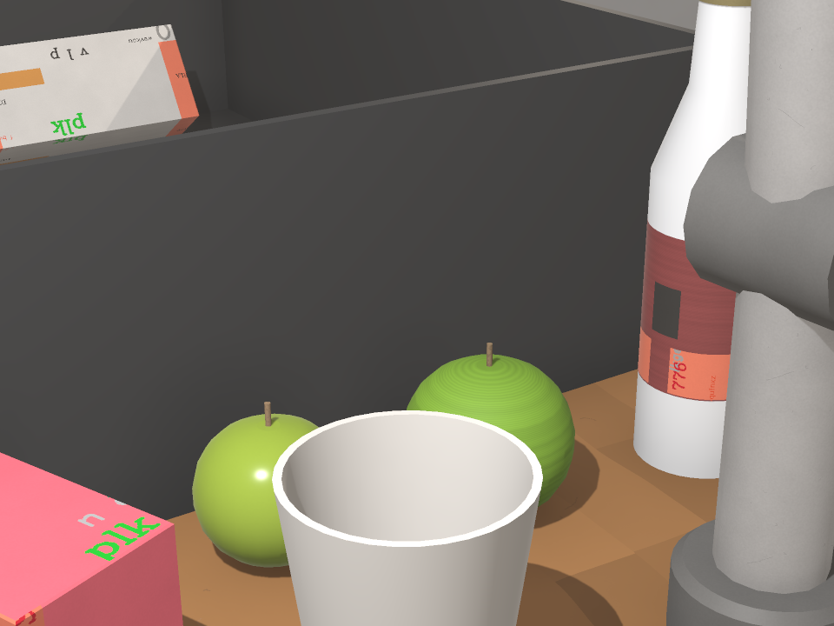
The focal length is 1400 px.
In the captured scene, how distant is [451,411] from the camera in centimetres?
58.3

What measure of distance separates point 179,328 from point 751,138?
25.5cm

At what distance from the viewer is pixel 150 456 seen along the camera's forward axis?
0.602 m

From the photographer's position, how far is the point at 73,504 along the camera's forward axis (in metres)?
0.479

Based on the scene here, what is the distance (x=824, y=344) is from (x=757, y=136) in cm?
7.4

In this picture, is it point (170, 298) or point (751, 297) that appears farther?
point (170, 298)

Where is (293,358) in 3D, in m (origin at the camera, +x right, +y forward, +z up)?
(-0.055, 0.626, -0.020)

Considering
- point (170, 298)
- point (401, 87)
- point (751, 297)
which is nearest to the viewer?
point (751, 297)

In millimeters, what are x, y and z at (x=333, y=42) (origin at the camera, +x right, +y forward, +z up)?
(-63, 1052, 203)

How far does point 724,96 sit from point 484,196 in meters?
0.123

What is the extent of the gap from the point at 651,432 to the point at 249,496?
203 millimetres

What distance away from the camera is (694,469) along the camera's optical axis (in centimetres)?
64.7

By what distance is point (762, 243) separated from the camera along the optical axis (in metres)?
0.453

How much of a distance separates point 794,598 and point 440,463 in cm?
13.6

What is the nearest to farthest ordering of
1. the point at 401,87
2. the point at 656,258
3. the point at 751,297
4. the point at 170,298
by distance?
1. the point at 751,297
2. the point at 170,298
3. the point at 656,258
4. the point at 401,87

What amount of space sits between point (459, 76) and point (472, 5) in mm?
50

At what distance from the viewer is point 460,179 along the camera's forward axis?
645 mm

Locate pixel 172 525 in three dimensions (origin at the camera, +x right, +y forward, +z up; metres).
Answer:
(-0.082, 0.468, -0.071)

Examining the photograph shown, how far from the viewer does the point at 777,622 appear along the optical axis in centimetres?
49.3

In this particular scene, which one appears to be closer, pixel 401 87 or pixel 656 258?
pixel 656 258

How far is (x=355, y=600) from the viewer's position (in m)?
0.427

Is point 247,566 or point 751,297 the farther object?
point 247,566

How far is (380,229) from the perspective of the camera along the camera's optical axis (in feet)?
2.066
